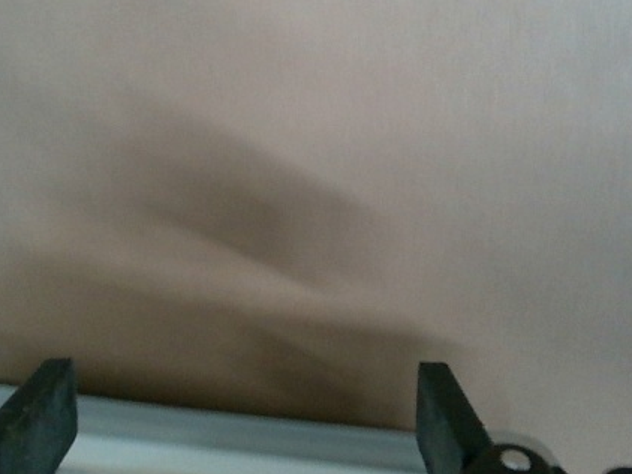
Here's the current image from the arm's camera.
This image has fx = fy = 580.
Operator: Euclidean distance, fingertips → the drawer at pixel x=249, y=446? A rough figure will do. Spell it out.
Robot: Sixty-seven millimetres.
